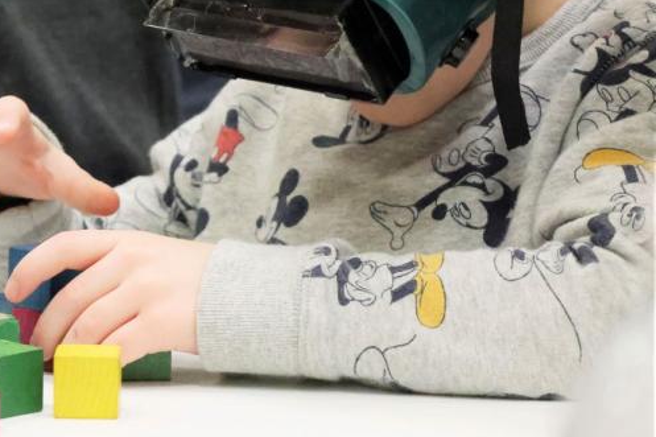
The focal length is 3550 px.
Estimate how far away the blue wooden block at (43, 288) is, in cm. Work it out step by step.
Endpoints: (25, 245), (32, 310)
True size ≈ 2.9 cm
Size in the image = √((32 - 25)² + (310 - 245)²) = 65 px
Depth = focal length · true size / size in the image = 3550 · 2.9 / 65 = 158.4 cm
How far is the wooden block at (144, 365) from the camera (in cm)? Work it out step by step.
Endpoints: (122, 368), (172, 367)
True size ≈ 2.1 cm
Size in the image = √((172 - 122)² + (368 - 367)²) = 50 px
Depth = focal length · true size / size in the image = 3550 · 2.1 / 50 = 149.1 cm
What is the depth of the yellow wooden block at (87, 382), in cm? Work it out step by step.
Endpoints: (87, 344), (87, 419)
True size ≈ 3.0 cm
Size in the image = 419 - 344 = 75 px
Depth = focal length · true size / size in the image = 3550 · 3.0 / 75 = 142.0 cm
